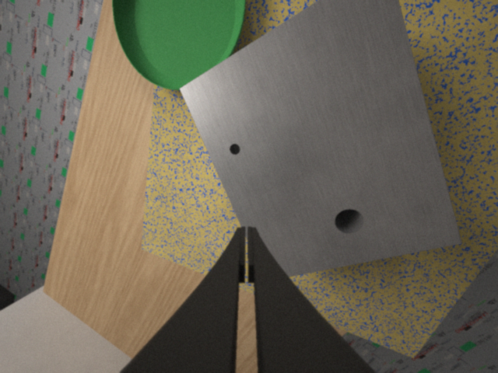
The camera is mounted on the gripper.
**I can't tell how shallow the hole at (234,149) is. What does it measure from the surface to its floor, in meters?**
0.012

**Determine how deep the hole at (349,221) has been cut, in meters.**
0.037

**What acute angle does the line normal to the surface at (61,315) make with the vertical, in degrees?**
90

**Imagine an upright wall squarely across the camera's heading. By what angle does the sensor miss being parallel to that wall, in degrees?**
71

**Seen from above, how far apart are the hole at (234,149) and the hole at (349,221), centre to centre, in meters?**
0.108

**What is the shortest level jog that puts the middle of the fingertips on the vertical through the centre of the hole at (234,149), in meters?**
0.051

